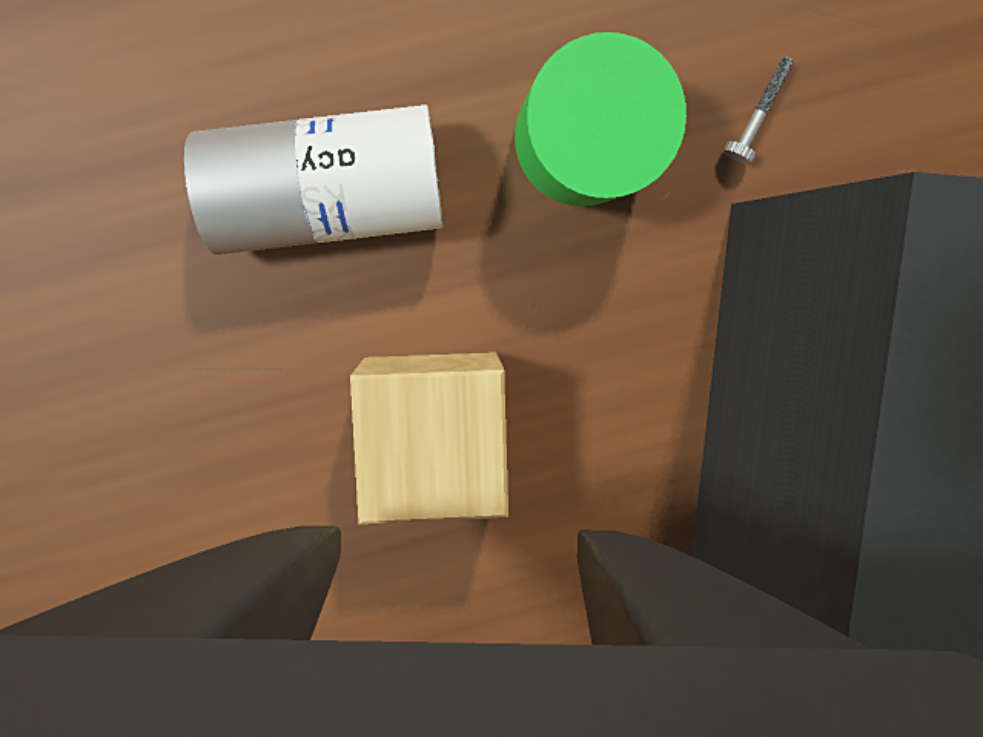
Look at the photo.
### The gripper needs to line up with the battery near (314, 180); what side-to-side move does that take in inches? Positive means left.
+1

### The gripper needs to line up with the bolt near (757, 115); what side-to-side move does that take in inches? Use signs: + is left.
-3

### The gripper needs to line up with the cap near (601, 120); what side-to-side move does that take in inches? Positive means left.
-1

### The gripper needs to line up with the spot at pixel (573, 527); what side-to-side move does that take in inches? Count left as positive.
-1

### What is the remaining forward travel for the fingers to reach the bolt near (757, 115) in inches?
2

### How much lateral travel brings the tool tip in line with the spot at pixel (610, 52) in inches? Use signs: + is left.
-1

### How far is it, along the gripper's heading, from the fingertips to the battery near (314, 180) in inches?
1

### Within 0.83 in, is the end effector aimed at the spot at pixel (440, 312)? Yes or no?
no

